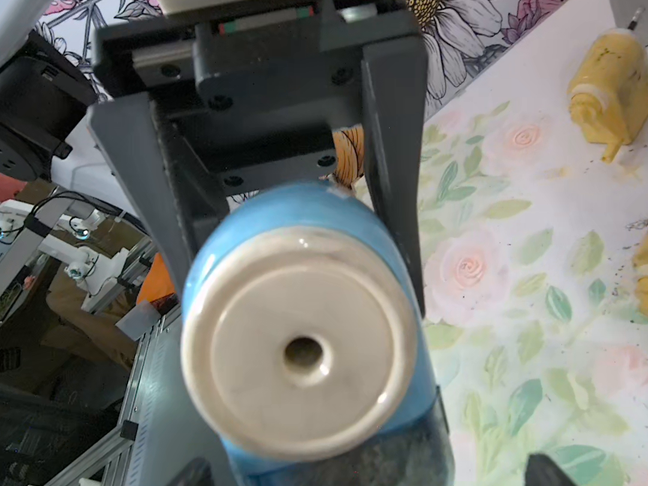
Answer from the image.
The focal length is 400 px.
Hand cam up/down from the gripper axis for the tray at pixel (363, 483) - Down.
